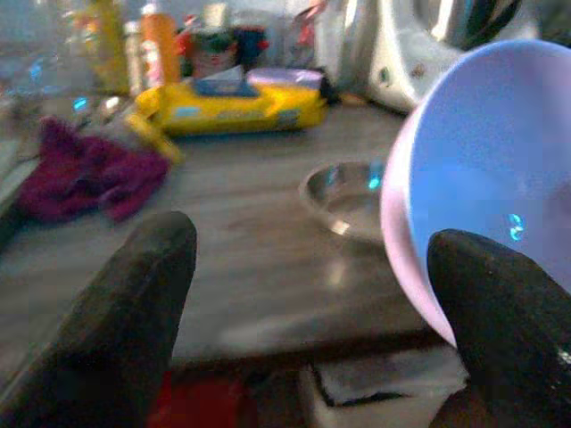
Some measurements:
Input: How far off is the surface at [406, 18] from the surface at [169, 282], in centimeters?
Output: ~70.7 centimetres
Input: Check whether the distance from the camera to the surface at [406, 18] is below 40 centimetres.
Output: no
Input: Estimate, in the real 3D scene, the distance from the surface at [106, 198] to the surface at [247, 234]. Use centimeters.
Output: ~13.3 centimetres
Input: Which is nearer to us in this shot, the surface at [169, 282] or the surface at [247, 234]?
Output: the surface at [169, 282]
